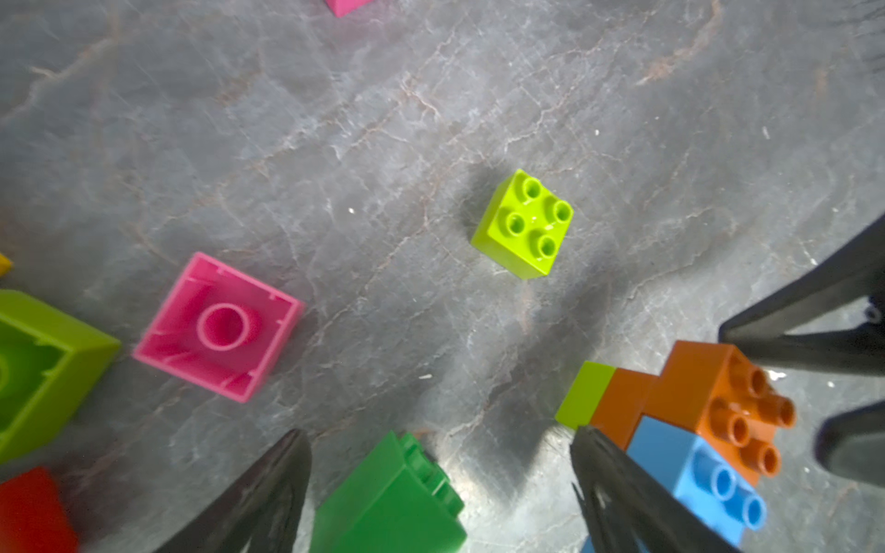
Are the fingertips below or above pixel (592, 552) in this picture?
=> above
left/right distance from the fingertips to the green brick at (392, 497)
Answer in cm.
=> 1.4 to the left
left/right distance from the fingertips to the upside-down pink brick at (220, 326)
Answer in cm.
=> 7.0 to the left
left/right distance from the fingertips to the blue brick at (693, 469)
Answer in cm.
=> 7.7 to the right
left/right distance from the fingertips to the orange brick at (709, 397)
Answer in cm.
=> 8.6 to the right
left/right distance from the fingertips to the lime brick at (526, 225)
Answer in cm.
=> 3.4 to the right
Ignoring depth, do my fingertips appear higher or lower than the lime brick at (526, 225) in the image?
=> lower
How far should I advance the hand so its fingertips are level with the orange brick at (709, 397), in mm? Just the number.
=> 10
